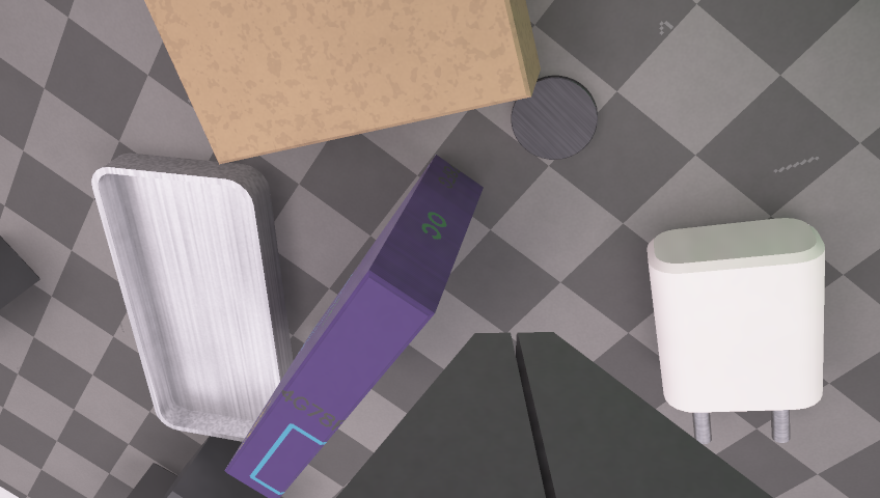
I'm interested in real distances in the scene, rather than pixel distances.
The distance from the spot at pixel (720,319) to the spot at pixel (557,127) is 2.2 inches.
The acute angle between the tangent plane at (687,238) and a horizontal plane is 90°.
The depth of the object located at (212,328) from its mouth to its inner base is 0.3 inches.
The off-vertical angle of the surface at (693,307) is 90°.
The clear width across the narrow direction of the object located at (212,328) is 1.7 inches.
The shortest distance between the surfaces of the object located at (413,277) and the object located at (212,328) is 0.3 inches.
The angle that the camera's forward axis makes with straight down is 33°.
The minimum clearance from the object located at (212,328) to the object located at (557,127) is 2.7 inches.
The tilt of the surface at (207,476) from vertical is 0°.
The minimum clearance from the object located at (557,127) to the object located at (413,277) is 0.6 inches.
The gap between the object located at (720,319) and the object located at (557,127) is 1.1 inches.
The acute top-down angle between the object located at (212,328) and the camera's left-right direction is 90°.
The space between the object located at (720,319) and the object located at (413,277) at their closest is 1.6 inches.
